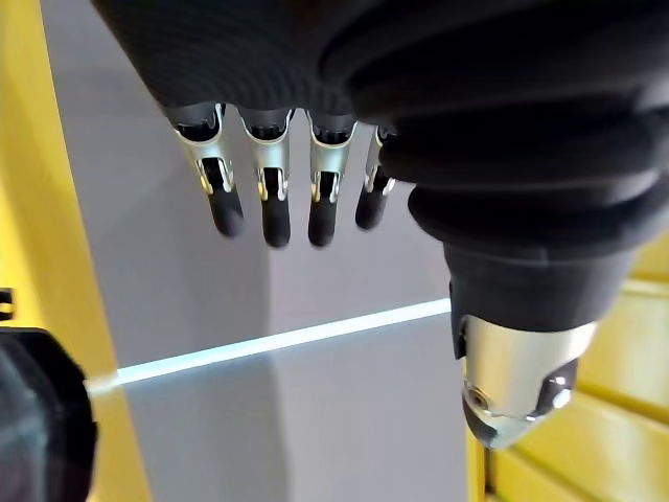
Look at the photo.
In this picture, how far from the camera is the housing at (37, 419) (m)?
About 0.172 meters.

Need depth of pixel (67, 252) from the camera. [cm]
About 33.4 centimeters.

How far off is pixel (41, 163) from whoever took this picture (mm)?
About 306 millimeters.

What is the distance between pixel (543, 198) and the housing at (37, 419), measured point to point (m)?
About 0.254 meters.

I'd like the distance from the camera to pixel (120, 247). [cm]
About 63.1 centimeters.

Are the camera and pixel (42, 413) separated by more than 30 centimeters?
No.

